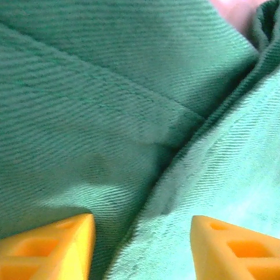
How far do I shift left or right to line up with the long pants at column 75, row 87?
Centering the tool tip on the long pants at column 75, row 87 calls for a sideways translation of 0.019 meters left.
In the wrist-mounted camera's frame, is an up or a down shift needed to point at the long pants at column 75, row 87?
Going by the hand-eye camera, the hand must shift toward the long pants at column 75, row 87 up.
